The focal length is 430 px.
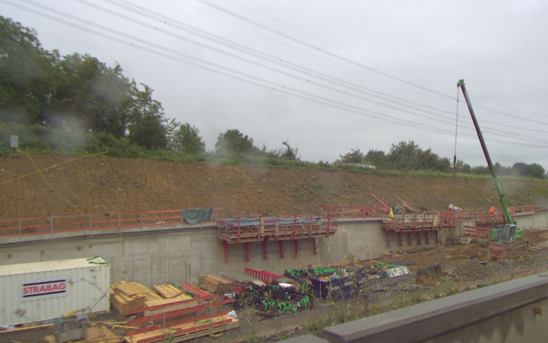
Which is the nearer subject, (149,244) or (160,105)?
(149,244)

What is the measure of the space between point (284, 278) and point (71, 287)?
44.9 feet

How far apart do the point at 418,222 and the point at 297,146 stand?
22178mm

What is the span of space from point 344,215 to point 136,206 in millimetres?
20338

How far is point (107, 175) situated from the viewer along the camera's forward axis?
131ft

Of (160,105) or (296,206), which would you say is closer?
(296,206)

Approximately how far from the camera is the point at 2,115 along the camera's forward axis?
163ft

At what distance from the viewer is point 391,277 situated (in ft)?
101

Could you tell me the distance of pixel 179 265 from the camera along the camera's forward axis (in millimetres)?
33677

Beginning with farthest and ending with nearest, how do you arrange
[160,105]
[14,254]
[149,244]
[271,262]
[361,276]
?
[160,105] → [271,262] → [149,244] → [14,254] → [361,276]

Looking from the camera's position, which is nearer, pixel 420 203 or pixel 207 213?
pixel 207 213

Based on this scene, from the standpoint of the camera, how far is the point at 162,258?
33.1 m

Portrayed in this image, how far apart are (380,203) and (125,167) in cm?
2931

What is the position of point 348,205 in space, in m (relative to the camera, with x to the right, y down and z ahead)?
(8.67, 3.79, 49.20)

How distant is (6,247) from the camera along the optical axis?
28.3 m

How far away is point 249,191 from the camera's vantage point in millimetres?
44566

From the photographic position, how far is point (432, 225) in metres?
48.0

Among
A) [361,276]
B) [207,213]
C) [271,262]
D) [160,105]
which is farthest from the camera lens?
[160,105]

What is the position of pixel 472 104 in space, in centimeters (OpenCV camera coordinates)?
(1963, -641, 4157)

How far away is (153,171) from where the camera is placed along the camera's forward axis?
42.6m

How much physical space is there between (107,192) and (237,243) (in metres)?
11.6

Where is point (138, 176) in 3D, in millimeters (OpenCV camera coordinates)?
(-12287, 499, 41134)

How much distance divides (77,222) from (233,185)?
1751cm
